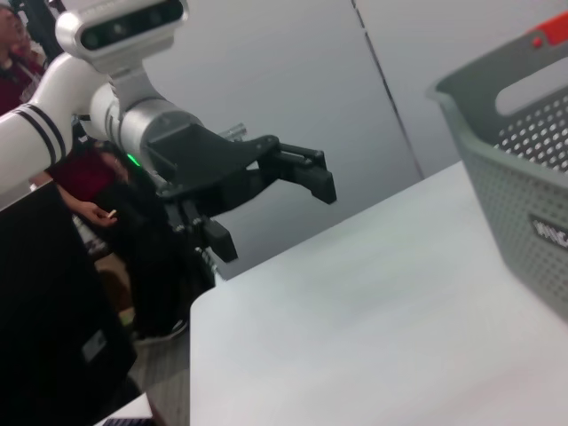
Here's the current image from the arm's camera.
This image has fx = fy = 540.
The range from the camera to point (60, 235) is 33.7 inches.
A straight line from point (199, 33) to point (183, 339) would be 69.8 inches long.
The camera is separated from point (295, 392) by 20.1 inches.
